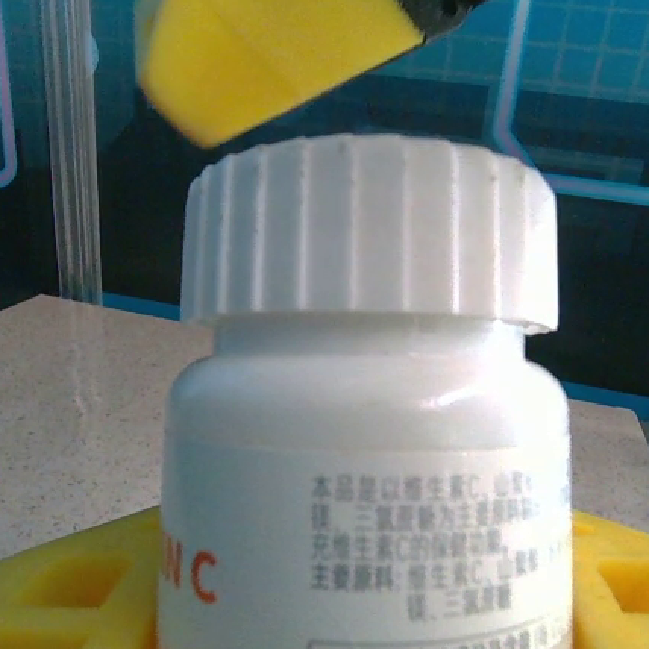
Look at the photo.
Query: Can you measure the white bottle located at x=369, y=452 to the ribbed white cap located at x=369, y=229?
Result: 1.8 cm
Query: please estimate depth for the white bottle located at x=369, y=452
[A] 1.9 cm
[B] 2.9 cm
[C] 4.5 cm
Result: C
